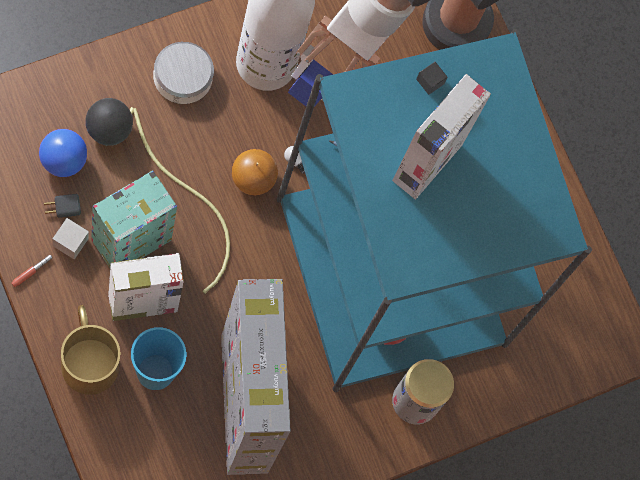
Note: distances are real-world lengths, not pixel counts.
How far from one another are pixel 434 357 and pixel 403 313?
24.4 cm

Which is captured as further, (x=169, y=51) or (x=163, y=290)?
(x=169, y=51)

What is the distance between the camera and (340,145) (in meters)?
2.395

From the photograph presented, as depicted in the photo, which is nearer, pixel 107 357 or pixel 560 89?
pixel 107 357

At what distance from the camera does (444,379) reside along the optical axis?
269.9cm

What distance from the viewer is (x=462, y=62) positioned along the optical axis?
2444 mm

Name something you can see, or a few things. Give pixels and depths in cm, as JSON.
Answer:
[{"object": "block", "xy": [431, 78], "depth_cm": 240.7}]

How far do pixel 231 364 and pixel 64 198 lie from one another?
0.369 m

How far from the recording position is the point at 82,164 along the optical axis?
110.66 inches

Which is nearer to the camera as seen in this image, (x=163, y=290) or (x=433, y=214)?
(x=433, y=214)

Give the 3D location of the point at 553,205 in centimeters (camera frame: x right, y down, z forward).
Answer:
(27.8, -4.1, 240.5)

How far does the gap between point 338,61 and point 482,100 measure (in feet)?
2.380

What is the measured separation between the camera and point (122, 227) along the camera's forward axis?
2.668 metres

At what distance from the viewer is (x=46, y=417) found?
3426mm

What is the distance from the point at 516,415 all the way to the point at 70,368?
0.622m

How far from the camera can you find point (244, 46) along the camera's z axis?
9.266 ft

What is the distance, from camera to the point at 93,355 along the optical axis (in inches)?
109.14

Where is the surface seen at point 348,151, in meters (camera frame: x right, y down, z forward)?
(0.034, -0.105, 2.394)
